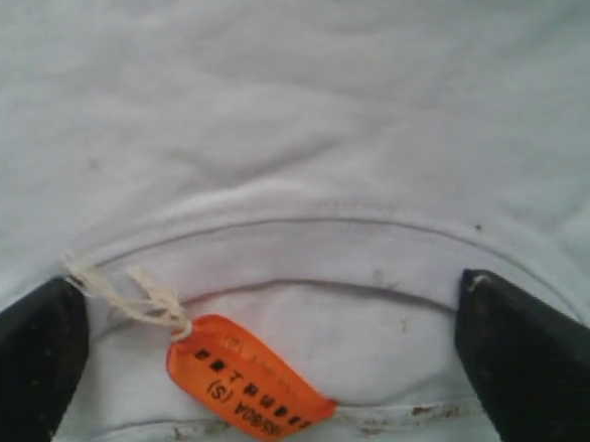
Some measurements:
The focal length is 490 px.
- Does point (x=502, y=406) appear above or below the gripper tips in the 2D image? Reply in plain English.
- In the 2D image, point (x=502, y=406) is below the gripper tips.
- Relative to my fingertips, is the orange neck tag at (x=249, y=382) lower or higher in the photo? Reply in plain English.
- In the photo, the orange neck tag at (x=249, y=382) appears lower than the fingertips.
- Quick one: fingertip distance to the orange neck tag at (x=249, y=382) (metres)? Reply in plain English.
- From the fingertips, the distance to the orange neck tag at (x=249, y=382) comes to 0.017 metres.
